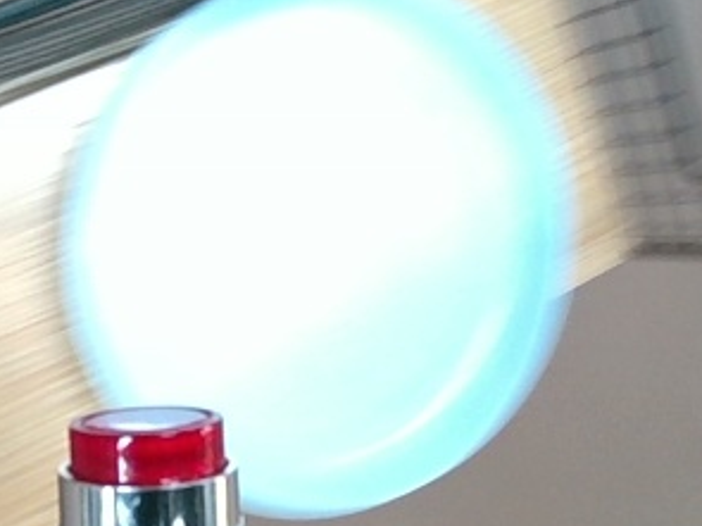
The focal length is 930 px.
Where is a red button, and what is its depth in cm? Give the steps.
Location: (136, 443)
Edge pixels: (70, 446), (222, 446)
Apparent span = 222 - 70 = 152 px
True span ≈ 2.3 cm
Distance from the camera = focal length * true span / apparent span = 930 * 2.3 / 152 = 14.1 cm
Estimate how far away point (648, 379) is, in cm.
60.0
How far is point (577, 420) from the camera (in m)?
0.585
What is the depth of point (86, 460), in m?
0.137
